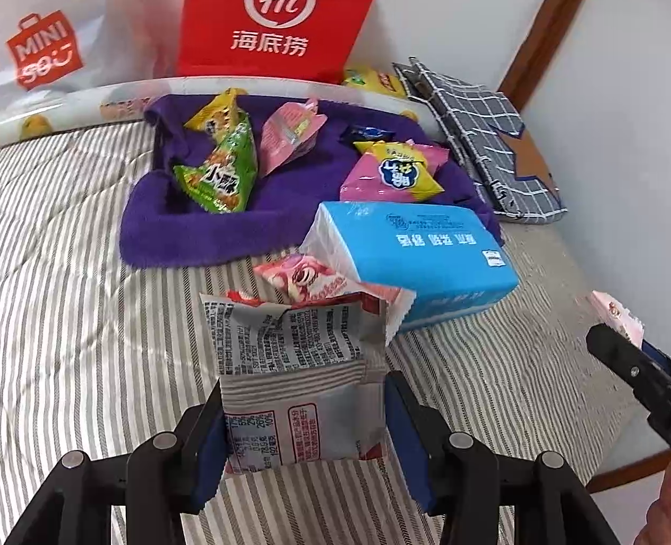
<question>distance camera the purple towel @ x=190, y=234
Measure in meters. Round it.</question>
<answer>0.20 m</answer>
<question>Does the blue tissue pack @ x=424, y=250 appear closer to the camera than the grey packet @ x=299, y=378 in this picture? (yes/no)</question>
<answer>no</answer>
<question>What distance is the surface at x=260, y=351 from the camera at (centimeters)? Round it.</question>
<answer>9 cm</answer>
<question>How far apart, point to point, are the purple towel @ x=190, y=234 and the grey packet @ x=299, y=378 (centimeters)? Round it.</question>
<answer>14 cm</answer>
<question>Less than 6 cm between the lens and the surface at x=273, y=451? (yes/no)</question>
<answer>no</answer>
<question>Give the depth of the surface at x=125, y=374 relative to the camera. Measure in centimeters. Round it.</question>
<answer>16 cm</answer>
